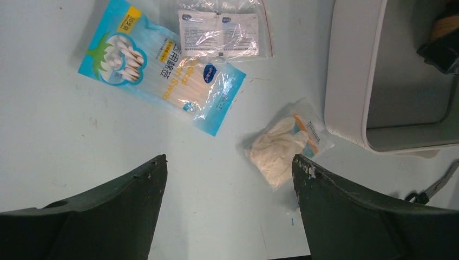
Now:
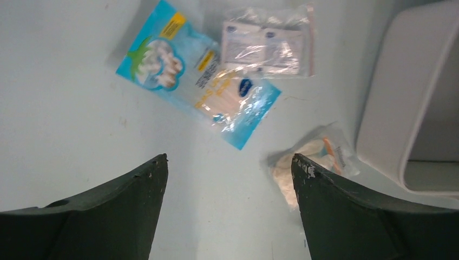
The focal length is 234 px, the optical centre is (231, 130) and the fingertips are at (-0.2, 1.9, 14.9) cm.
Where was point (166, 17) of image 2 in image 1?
[122, 12]
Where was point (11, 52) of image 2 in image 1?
out of view
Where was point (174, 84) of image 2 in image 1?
[139, 77]
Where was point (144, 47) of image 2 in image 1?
[103, 44]
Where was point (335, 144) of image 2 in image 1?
[306, 119]
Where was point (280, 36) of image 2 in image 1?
[235, 20]
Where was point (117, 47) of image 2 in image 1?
[77, 47]
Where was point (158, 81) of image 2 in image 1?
[123, 76]
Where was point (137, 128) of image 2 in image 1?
[109, 126]
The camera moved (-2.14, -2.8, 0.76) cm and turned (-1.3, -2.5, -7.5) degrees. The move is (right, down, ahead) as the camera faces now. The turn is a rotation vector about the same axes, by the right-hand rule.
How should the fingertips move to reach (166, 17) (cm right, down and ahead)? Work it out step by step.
Match in image 1: (122, 12)
Lens distortion: small
With the camera's turn undone = (122, 12) rotated by (1.3, 2.5, 7.5) degrees = (149, -5)
Disparity in y = -5 − 17 = -22 px
Pixels from centre = -5 − 130 = -135 px
Depth = (focal length × move down − pixels from centre × move ahead) ÷ disparity = (234 × (-2.8) − (-135) × 0.76) ÷ (-22) = (-655.2 − (-102.6)) ÷ (-22) = -552.6 ÷ (-22) = 25.1 cm
Right of the camera = (x − centre x) × depth ÷ focal length = (166 − 231) × 25.1 ÷ 234 = -7.0 cm
Down from the camera = (y − centre y) × depth ÷ focal length = (17 − 130) × 25.1 ÷ 234 = -12.1 cm
From the fingertips = (right, down, depth) − fingertips = (-7.0, -12.1, 25.1) − (-0.2, 1.9, 14.9) = (-6.8, -14.0, 10.2) cm
Between the fingers? no
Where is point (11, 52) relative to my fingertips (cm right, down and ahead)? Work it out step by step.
Match in image 1: out of view, so can't triangulate
Depth by eye ≈ 24.4 cm
Right of the camera ≈ -23.2 cm
Down from the camera ≈ -8.2 cm
From the fingertips = (right, down, depth) − fingertips = (-23.2, -8.2, 24.4) − (-0.2, 1.9, 14.9) = (-23.0, -10.1, 9.5) cm
Between the fingers? no
